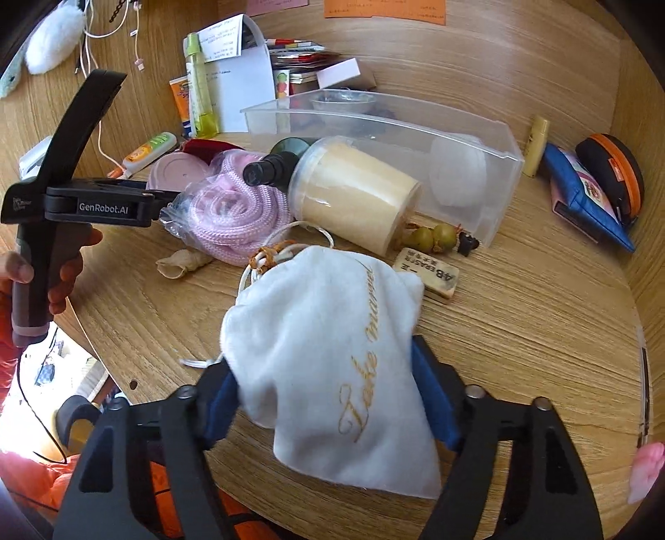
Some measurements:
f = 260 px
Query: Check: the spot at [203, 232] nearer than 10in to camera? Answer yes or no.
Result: yes
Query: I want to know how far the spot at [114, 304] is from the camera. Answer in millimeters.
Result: 140mm
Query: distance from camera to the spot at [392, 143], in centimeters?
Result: 16.6cm
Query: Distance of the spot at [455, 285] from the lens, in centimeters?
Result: 13.8cm
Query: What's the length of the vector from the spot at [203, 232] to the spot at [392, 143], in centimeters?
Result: 14.4cm
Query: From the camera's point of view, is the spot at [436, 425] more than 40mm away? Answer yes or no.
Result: yes
